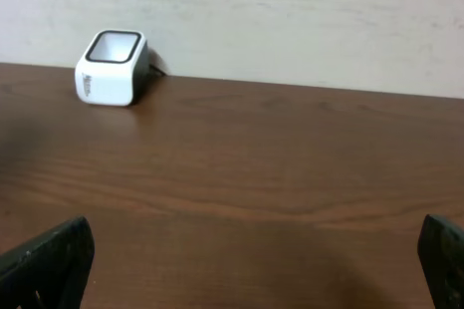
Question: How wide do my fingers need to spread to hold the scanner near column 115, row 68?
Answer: 11.9 cm

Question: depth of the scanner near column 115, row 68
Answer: 46.9 cm

